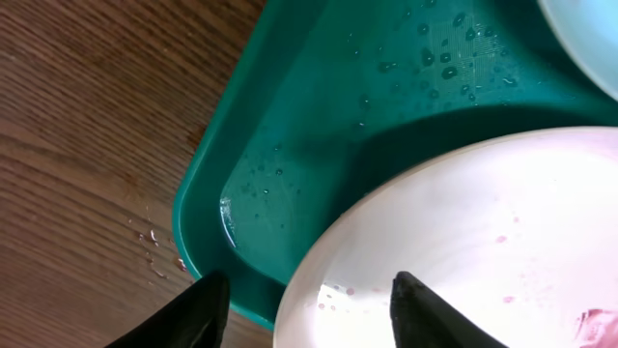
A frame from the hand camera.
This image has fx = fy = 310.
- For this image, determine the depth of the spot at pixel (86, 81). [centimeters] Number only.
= 12.5
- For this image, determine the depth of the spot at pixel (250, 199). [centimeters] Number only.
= 13.6
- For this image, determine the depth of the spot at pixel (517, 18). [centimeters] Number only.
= 9.6
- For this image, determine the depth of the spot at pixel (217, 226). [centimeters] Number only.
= 14.2
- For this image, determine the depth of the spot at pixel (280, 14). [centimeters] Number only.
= 9.9
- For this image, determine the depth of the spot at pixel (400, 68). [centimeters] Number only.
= 10.6
